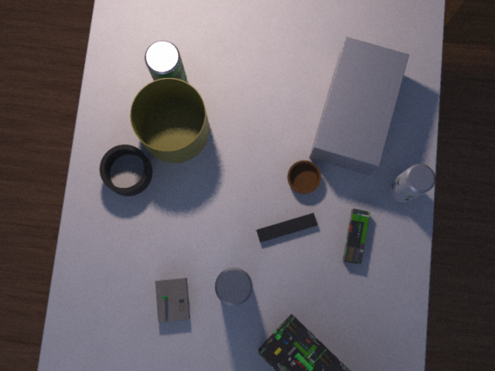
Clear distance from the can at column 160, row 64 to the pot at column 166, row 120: 5 millimeters
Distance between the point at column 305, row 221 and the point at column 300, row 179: 84 millimeters
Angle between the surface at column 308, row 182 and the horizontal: 0 deg
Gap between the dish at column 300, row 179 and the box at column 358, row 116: 11 millimeters
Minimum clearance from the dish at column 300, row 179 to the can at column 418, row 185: 138 millimeters
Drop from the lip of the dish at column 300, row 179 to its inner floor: 18 millimeters
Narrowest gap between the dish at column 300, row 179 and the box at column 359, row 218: 80 millimeters
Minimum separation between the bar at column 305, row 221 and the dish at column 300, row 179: 39 millimeters
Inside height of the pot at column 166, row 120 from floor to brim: 109 millimeters
